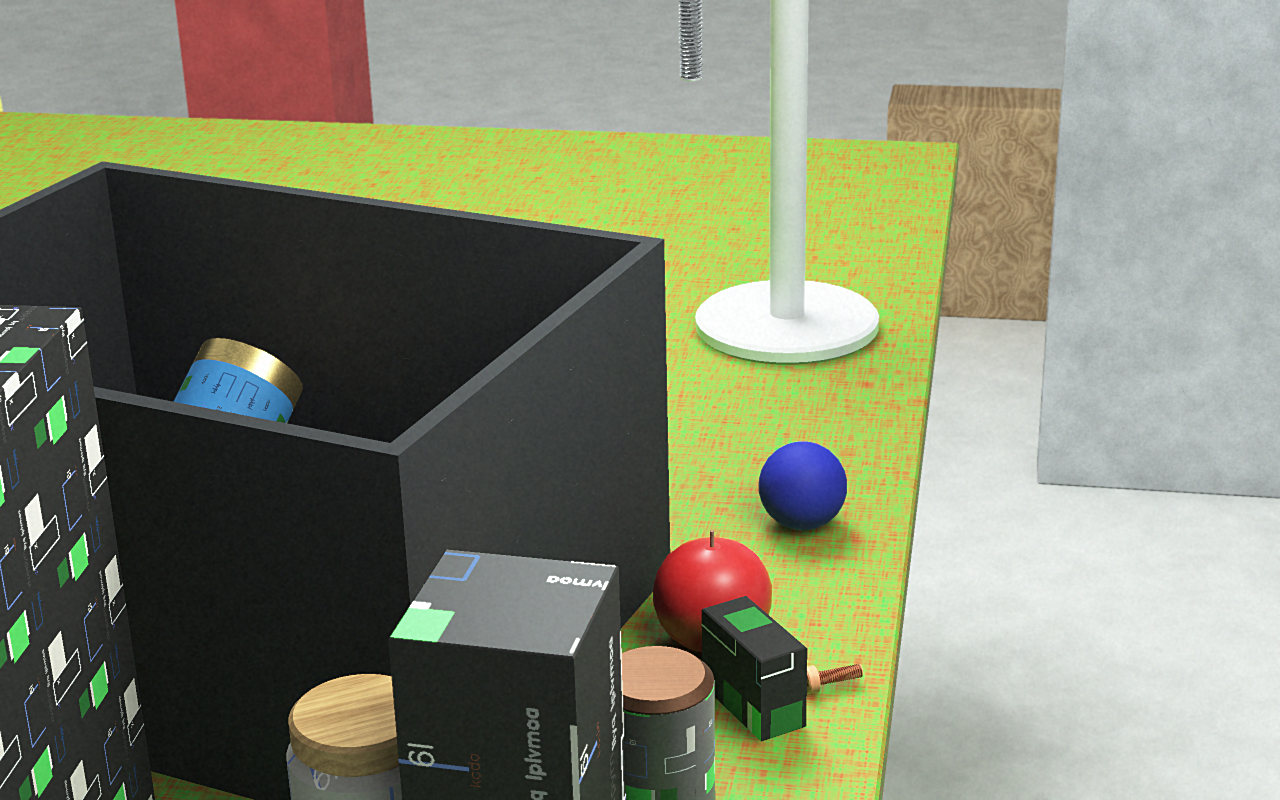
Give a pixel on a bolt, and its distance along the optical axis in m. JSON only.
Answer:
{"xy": [831, 676], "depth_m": 1.145}

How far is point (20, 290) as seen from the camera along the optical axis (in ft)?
4.16

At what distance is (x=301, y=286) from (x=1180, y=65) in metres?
1.61

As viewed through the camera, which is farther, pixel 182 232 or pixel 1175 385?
pixel 1175 385

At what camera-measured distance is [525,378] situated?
104.3 centimetres

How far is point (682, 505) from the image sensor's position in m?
1.35

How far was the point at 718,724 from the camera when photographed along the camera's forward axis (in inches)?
44.13

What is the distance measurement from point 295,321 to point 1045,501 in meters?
1.71

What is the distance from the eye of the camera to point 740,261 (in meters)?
1.75

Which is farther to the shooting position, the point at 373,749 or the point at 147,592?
the point at 147,592

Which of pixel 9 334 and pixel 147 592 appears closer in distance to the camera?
pixel 9 334

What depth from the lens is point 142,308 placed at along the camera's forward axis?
1357 mm

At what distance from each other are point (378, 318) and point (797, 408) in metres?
0.35

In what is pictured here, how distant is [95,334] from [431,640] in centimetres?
62.0

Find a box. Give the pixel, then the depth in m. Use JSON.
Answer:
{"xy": [755, 667], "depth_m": 1.090}

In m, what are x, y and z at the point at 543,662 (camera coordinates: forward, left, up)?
(0.792, 0.037, -0.101)

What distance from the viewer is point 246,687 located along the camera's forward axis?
1.04 meters

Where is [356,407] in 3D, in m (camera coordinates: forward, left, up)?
(1.314, 0.182, -0.005)

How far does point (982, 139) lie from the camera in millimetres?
3273
